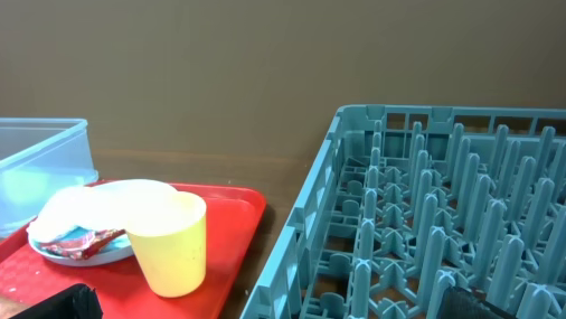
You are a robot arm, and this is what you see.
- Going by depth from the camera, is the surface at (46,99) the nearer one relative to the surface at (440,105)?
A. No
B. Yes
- A
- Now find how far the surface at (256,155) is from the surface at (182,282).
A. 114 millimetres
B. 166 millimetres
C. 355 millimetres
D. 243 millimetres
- C
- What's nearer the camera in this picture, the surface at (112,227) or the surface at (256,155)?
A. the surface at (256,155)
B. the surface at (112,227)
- B
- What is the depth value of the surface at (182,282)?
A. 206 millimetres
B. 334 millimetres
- B
